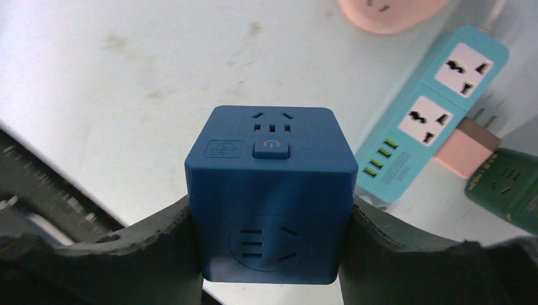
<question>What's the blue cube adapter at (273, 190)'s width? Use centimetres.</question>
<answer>5.6 centimetres.</answer>
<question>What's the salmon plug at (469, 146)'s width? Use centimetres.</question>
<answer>3.9 centimetres.</answer>
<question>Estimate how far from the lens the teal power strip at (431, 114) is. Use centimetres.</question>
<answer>23.4 centimetres.</answer>
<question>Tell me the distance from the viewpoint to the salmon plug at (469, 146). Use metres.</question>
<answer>0.239 metres.</answer>
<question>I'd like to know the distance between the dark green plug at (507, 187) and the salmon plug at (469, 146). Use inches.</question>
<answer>1.7 inches.</answer>
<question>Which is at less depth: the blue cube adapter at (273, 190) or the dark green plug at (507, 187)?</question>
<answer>The blue cube adapter.</answer>
